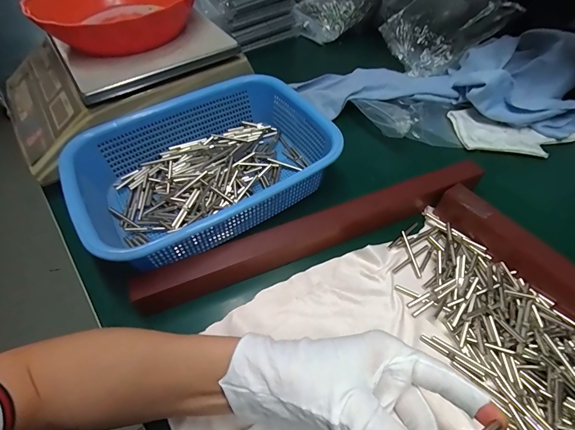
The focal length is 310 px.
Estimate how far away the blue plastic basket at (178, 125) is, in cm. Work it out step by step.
Opposite edges: (71, 220), (337, 126)
Physical size: about 33.7 cm
Apparent size = sqrt((337 - 71)^2 + (220 - 126)^2) = 282 px
Distance from the camera = focal length * physical size / apparent size = 310 * 33.7 / 282 = 37.0 cm
